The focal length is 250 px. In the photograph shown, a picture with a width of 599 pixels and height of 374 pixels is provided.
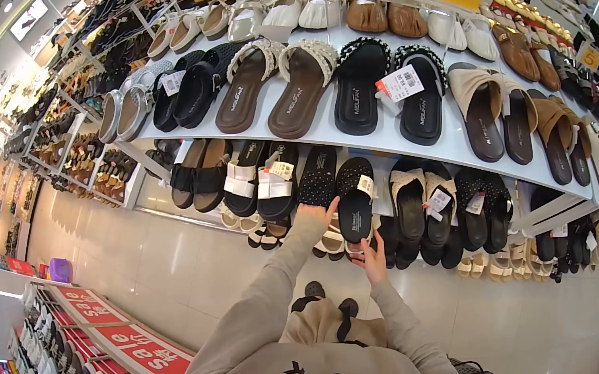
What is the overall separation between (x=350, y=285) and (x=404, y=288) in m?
0.395

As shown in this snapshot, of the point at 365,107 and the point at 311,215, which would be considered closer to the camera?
the point at 365,107

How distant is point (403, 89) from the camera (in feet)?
1.107

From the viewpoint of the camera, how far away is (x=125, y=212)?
5.852 ft

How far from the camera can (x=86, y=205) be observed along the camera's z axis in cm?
196.3

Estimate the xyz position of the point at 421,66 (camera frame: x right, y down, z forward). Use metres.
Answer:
(0.194, -0.203, 0.331)

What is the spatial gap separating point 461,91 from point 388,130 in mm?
157

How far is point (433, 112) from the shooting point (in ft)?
1.104

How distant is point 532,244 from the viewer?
2.329 feet

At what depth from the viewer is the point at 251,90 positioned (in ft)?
1.342

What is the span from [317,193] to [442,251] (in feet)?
1.874

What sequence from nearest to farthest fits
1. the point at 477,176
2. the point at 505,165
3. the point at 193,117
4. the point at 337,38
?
the point at 505,165
the point at 193,117
the point at 337,38
the point at 477,176

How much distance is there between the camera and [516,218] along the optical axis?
0.488 metres

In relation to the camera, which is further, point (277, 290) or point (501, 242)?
point (501, 242)

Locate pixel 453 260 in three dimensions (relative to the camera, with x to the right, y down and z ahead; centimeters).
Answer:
(60.3, 27.8, 79.2)

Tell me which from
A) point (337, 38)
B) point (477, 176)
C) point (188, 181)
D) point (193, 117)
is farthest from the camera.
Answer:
point (188, 181)

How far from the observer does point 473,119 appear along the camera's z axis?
1.057 ft

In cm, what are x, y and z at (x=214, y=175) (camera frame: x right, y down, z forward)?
(-25.1, -3.8, 69.5)

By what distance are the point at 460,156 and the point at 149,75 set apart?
2.205 feet

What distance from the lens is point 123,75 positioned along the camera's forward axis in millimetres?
1945

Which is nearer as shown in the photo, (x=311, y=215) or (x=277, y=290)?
(x=277, y=290)

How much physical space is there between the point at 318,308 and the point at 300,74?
558mm

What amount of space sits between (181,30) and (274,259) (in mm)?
681
